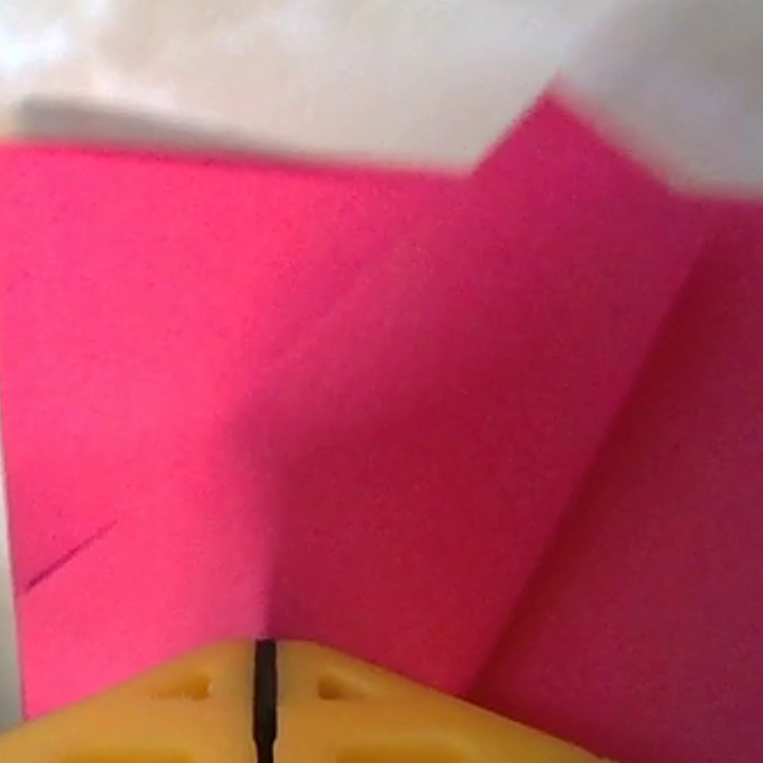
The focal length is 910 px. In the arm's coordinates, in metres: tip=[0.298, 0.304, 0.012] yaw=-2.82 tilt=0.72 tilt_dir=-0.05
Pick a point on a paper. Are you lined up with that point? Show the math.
Paper: at (338, 407)
Where the gripper would land, going straight down: (282, 676)
Gap right in the picture: about 0.009 m
Gap up in the picture: about 0.032 m
Picture right, in the arm's axes = (cos(yaw), sin(yaw)) = (cos(-2.82), sin(-2.82)) = (-0.949, -0.316)
Picture up, in the arm's axes = (-sin(yaw), cos(yaw)) = (0.316, -0.949)
Move = gap right * picture right + gap up * picture up = 0.009 * (-0.949, -0.316) + 0.032 * (0.316, -0.949) = (0.002, -0.033) m
Target = tip + move = (0.298, 0.304) + (0.002, -0.033) = (0.300, 0.271) m
Distance to move = sqrt(0.002^2 + (-0.033)^2) = 0.033 m
Lined up (within 0.02 m)? 0.033 >= 0.02, so no
